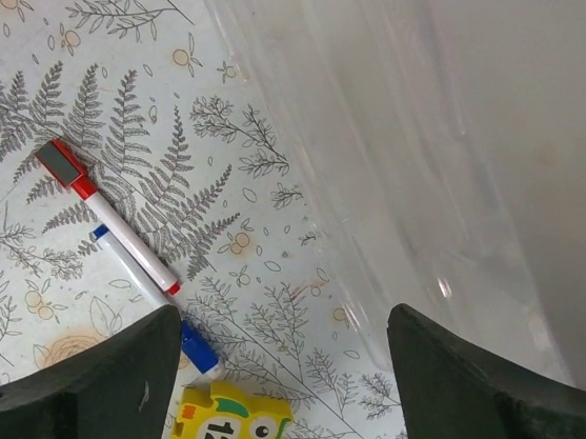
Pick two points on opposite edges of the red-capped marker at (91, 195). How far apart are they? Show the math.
Physical size ≈ 10.4 cm
Edges: (45, 144), (177, 291)
Size in pixels = √((177 − 45)² + (291 − 144)²) = 198 px
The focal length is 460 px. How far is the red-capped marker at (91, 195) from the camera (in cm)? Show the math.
Depth = focal length × physical size ÷ size in pixels = 460 × 10.4 ÷ 198 = 24.2 cm
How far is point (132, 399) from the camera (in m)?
0.102
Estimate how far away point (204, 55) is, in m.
0.248
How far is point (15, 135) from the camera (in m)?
0.242
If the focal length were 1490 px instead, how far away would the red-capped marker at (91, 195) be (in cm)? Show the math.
Depth = focal length × physical size ÷ size in pixels = 1490 × 10.4 ÷ 198 = 78.3 cm
